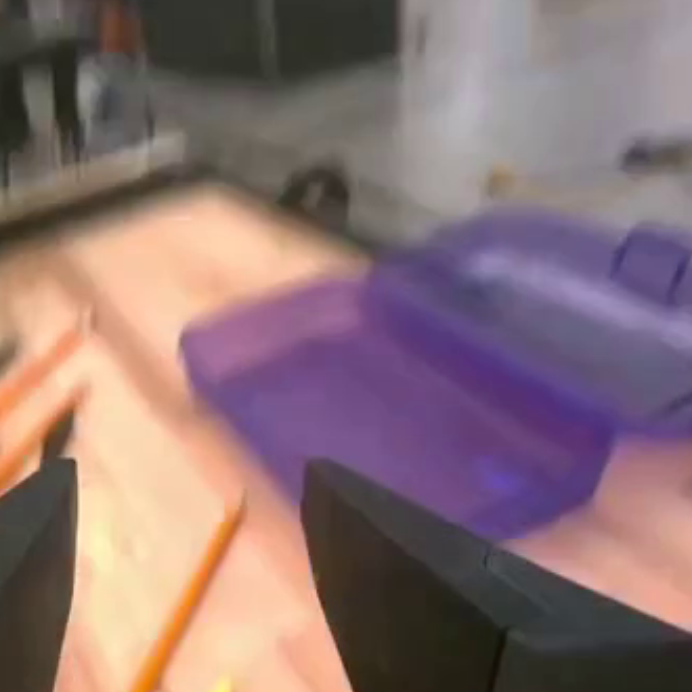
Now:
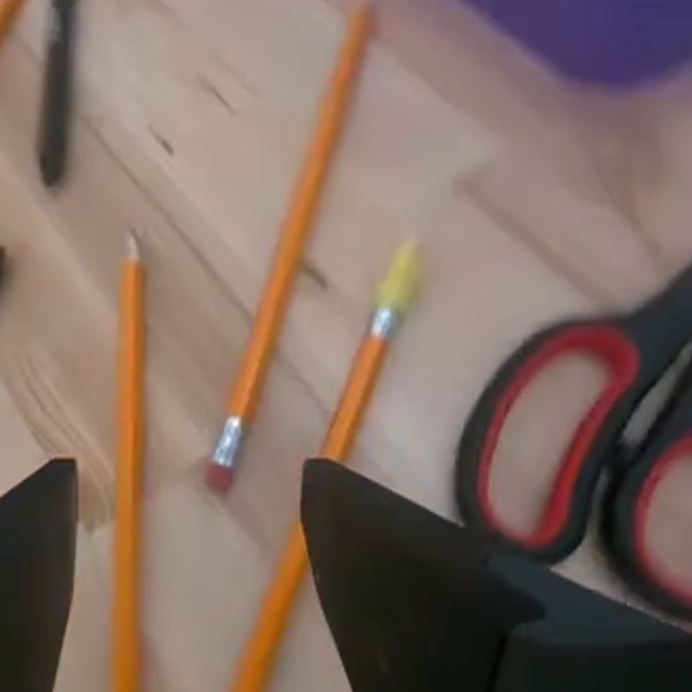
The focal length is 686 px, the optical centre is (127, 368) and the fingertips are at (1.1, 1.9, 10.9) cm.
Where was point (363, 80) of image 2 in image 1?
[227, 558]
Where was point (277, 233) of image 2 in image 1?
[143, 660]
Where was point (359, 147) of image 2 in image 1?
[214, 608]
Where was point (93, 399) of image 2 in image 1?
out of view
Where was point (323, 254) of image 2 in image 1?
[172, 684]
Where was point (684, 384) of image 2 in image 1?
out of view
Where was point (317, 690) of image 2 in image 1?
out of view
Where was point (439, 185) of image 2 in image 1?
[263, 642]
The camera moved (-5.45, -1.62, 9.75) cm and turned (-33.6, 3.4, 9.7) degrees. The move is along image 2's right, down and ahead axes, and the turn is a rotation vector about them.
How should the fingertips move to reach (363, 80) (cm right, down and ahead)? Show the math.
In image 1: (227, 558)
Lens distortion: small
With the camera's turn undone = (227, 558) rotated by (33.6, -3.4, -9.7) degrees = (182, 129)
Parallax in x = 182 - 363 = -181 px
Pixels from centre = 182 - 127 = 55 px
Depth = (focal length · move right - pixels from centre · move ahead) / parallax = (686 · (-5.45) - 55 · 9.75) / (-181) = (-3738.7 - 536.25) / (-181) = -4274.95 / (-181) = 23.6 cm
Right of the camera = (x - centre x) · depth / focal length = (363 - 127) · 23.6 / 686 = 8.1 cm
Down from the camera = (y - centre y) · depth / focal length = (80 - 368) · 23.6 / 686 = -9.9 cm
From the fingertips = (right, down, depth) - fingertips = (8.1, -9.9, 23.6) - (1.1, 1.9, 10.9) = (7.0, -11.8, 12.7) cm
Would the fingertips close on that exact spot? no
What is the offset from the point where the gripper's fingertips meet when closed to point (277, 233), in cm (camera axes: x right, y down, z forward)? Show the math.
In image 1: (143, 660)
Lens distortion: small
With the camera's turn undone = (143, 660) rotated by (33.6, -3.4, -9.7) degrees = (114, 239)
Parallax in x = 114 - 277 = -163 px
Pixels from centre = 114 - 127 = -13 px
Depth = (focal length · move right - pixels from centre · move ahead) / parallax = (686 · (-5.45) - (-13) · 9.75) / (-163) = (-3738.7 - (-126.75)) / (-163) = -3611.95 / (-163) = 22.2 cm
Right of the camera = (x - centre x) · depth / focal length = (277 - 127) · 22.2 / 686 = 4.9 cm
Down from the camera = (y - centre y) · depth / focal length = (233 - 368) · 22.2 / 686 = -4.4 cm
From the fingertips = (right, down, depth) - fingertips = (4.9, -4.4, 22.2) - (1.1, 1.9, 10.9) = (3.8, -6.3, 11.3) cm
Would the fingertips close on that exact spot? no
